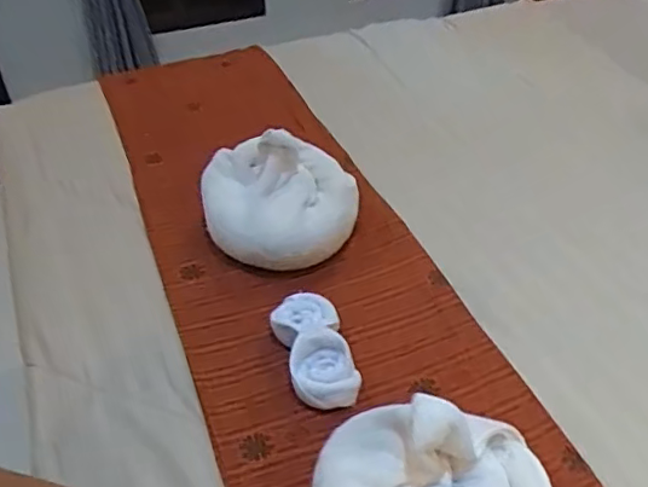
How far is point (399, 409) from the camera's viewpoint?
0.582m

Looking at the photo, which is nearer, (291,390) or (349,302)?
(291,390)

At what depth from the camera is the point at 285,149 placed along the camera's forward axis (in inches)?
33.68

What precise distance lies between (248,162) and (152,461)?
395mm

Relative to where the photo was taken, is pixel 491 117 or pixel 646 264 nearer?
pixel 646 264

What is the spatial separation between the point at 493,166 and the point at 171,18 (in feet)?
4.433

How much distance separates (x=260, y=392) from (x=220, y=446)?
75 millimetres

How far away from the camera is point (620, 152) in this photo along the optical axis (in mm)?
1545

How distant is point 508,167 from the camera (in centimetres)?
152.7

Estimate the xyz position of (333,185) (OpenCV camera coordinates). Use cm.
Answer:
(1.2, -7.5, 87.2)

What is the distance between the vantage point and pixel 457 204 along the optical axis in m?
1.557

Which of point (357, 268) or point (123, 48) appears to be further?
point (123, 48)

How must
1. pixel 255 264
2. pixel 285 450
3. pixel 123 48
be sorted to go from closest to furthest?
pixel 285 450 → pixel 255 264 → pixel 123 48

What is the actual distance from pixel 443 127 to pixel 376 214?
569 mm

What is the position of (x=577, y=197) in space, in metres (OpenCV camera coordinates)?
(0.593, -0.107, 1.571)

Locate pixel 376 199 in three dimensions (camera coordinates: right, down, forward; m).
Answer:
(0.074, -0.061, 0.951)

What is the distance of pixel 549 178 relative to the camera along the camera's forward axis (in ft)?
5.100

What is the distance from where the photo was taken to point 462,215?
1581 millimetres

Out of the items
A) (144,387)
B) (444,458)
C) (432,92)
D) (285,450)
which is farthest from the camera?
(432,92)

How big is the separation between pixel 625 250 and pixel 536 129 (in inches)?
25.86

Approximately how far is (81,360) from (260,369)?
21.5cm

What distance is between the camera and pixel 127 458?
0.692m

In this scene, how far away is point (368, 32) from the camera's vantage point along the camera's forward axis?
1393 mm
